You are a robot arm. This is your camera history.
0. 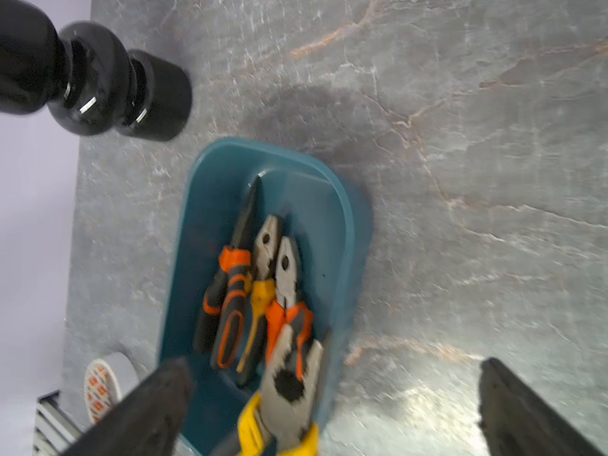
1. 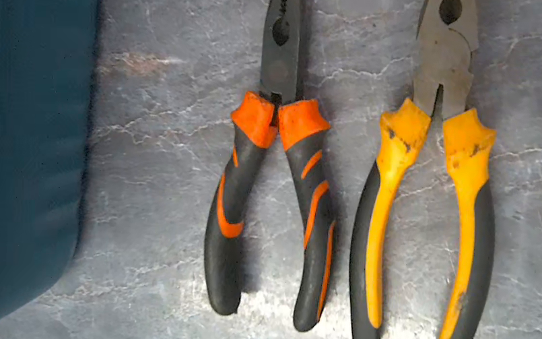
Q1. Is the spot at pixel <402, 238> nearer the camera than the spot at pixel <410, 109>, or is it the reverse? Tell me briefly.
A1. The nearer one is the spot at pixel <410, 109>.

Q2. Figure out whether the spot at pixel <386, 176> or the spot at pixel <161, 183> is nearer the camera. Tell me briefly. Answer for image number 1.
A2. That would be the spot at pixel <386, 176>.

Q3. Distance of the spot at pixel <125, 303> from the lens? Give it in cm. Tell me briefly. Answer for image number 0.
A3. It's about 46 centimetres away.

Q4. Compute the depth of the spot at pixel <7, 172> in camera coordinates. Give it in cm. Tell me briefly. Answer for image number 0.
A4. Maybe 50 centimetres.

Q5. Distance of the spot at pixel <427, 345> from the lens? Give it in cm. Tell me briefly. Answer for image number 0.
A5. 24 centimetres from the camera.

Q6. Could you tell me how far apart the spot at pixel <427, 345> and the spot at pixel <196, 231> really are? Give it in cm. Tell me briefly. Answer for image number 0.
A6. That's roughly 22 centimetres.

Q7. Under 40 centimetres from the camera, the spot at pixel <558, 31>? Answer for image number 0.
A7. Yes

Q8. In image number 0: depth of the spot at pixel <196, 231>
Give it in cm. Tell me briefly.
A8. Its depth is about 30 centimetres.

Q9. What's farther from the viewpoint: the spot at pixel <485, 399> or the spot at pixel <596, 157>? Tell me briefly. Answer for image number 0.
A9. The spot at pixel <596, 157>, by depth.

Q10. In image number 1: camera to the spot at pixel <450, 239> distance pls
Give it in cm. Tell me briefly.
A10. Estimated at 19 centimetres.

